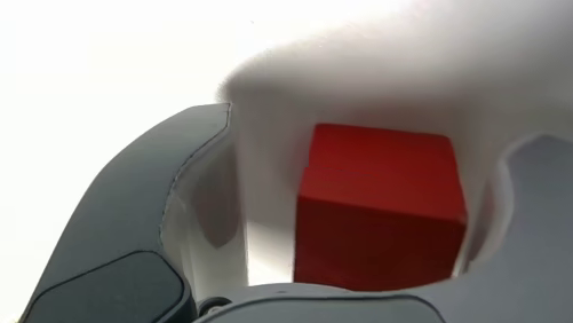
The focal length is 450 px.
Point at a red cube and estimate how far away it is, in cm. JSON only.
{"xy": [381, 214], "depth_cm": 10.6}
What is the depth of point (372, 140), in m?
0.133
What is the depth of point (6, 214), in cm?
22.2
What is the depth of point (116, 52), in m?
0.152
